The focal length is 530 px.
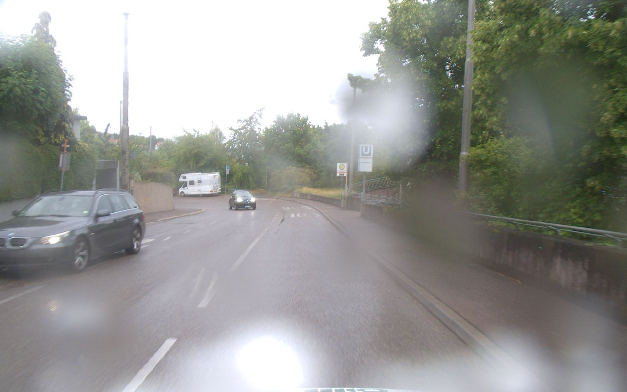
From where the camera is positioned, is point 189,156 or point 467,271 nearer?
point 467,271

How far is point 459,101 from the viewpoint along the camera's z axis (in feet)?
55.4

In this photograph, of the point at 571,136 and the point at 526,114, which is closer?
the point at 571,136

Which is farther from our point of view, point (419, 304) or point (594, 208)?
point (594, 208)

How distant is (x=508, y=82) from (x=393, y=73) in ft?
25.8

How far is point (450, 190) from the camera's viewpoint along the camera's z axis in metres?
18.6

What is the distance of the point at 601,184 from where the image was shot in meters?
9.08

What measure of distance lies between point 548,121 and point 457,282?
10.9ft

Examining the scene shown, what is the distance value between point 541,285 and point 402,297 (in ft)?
7.42

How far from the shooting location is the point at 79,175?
20917 millimetres

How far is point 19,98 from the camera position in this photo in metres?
16.7

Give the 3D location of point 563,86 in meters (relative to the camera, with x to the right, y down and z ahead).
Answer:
(4.20, -1.74, 9.05)

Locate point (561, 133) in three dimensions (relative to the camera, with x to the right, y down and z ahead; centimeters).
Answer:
(433, -101, 942)

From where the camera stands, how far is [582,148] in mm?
8798

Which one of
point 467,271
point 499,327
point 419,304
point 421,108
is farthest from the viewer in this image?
point 421,108

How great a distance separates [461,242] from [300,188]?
51.6 meters

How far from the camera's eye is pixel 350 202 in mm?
40057

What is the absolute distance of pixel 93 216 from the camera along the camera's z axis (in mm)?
10984

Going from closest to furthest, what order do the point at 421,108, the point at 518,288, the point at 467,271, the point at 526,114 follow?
1. the point at 518,288
2. the point at 467,271
3. the point at 526,114
4. the point at 421,108

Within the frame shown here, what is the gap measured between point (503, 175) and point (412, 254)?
398 centimetres

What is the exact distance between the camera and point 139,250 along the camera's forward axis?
1259 centimetres

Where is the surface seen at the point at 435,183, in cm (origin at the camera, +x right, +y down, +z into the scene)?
(407, -32, 1832)

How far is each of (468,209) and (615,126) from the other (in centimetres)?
469
